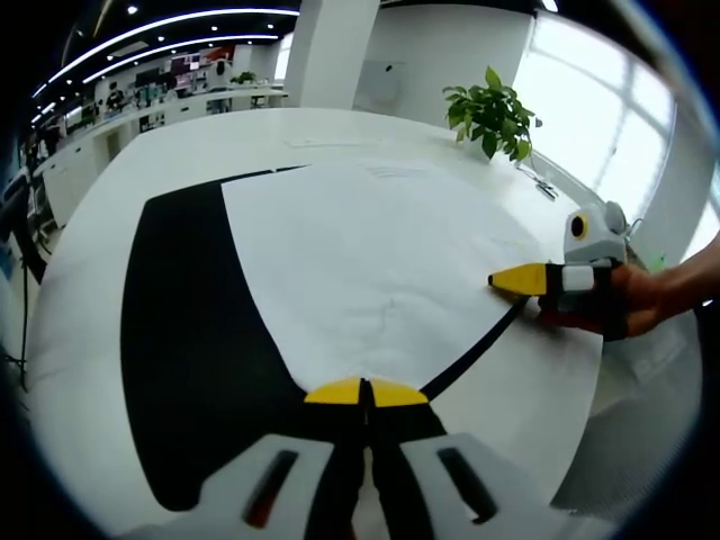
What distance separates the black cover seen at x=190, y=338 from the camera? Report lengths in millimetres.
Around 114 mm.
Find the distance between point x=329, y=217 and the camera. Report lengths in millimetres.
Around 224 mm.
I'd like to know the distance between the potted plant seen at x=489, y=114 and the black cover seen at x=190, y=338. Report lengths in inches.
Around 38.0 in.
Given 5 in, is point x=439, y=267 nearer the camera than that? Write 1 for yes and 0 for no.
0
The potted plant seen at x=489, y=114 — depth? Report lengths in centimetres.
Around 62.1 cm.
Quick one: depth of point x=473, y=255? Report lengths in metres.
Around 0.222 m.
